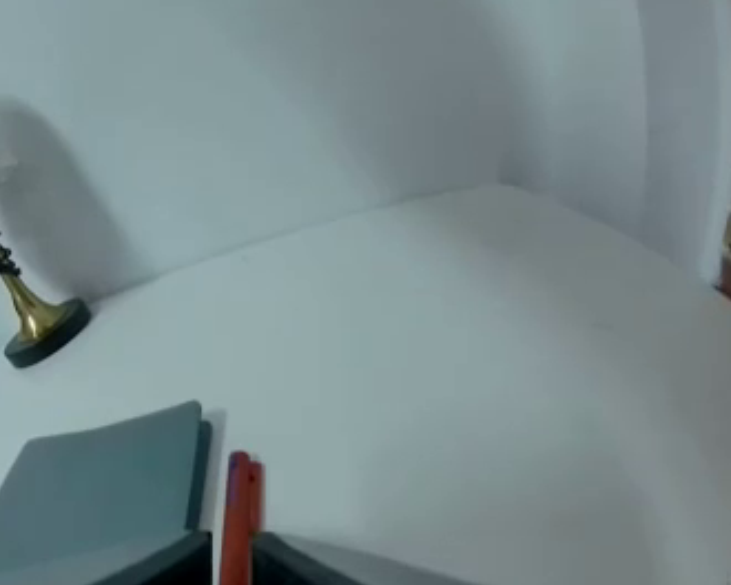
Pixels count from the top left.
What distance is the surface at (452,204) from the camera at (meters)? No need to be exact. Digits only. 0.45
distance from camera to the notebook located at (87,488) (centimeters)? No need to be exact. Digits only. 12
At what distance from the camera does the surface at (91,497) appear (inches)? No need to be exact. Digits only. 4
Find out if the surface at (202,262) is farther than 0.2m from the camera Yes.
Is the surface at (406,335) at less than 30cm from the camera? Yes.
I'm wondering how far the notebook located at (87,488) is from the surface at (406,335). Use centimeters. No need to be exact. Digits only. 22
